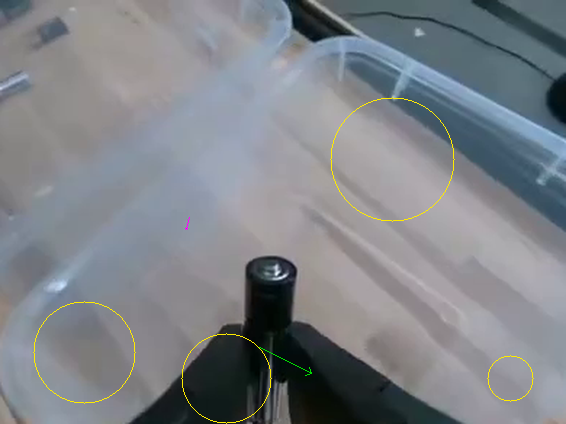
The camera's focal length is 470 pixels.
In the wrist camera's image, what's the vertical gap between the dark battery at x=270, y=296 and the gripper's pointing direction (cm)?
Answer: up 1.5 cm
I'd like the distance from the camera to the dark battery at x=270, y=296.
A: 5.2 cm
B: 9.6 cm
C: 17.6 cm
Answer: B: 9.6 cm
